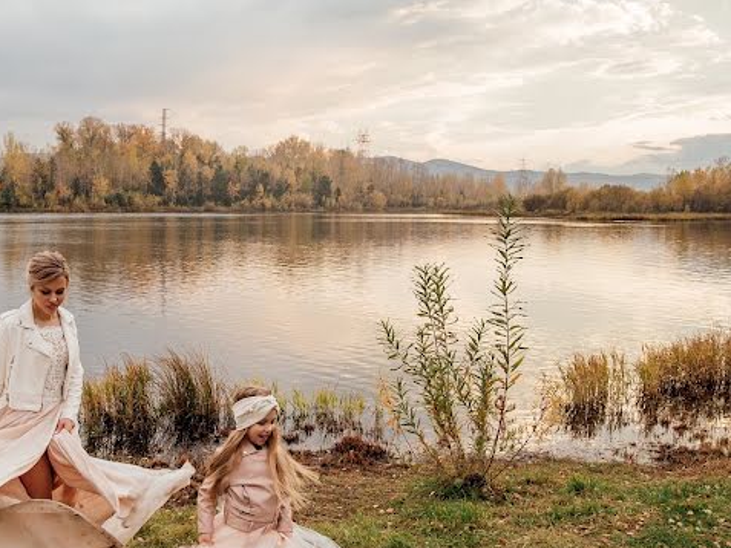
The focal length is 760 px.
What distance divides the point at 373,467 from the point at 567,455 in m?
4.02

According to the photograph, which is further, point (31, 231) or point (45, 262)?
point (31, 231)

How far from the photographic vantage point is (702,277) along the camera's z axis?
151 ft

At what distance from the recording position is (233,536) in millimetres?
5771

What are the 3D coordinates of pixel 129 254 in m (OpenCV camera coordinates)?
(-17.10, -1.35, 52.98)

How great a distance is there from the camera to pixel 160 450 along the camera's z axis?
48.7 ft

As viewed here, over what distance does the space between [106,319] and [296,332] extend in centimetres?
772

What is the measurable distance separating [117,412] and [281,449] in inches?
432

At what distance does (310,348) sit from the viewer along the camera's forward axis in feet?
81.8

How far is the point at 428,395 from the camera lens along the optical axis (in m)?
12.7

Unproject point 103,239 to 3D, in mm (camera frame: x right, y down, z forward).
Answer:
(-24236, -3152, 67300)

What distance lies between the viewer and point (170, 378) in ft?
55.5

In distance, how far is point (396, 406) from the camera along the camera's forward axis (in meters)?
18.3

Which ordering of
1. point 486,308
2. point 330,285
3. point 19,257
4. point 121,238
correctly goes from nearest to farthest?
point 486,308, point 330,285, point 19,257, point 121,238

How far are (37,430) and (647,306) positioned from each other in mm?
32504

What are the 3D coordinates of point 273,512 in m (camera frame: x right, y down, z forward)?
(-0.73, 1.86, 5.88)

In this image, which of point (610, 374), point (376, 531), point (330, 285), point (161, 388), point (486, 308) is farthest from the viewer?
point (330, 285)

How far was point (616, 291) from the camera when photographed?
131 ft

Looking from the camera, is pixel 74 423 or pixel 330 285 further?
pixel 330 285

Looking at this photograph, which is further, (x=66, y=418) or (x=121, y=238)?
(x=121, y=238)

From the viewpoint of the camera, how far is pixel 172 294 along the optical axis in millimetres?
35302

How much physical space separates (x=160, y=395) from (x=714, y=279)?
36643 millimetres

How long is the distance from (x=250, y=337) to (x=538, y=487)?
51.7 feet
